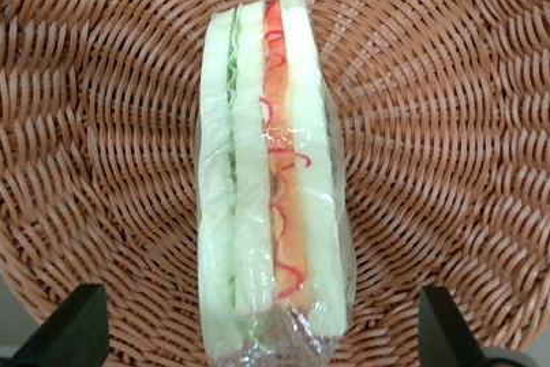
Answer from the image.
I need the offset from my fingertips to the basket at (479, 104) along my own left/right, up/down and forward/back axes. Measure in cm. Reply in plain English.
Approximately 9.9cm to the right, 4.5cm up and 10.8cm forward.

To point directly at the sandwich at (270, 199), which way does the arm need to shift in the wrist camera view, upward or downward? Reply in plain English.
Shift up, then it points at the sandwich at (270, 199).

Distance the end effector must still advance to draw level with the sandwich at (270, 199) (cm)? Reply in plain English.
Approx. 2.4cm.

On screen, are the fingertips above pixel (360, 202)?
No.

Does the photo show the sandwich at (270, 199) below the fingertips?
No.

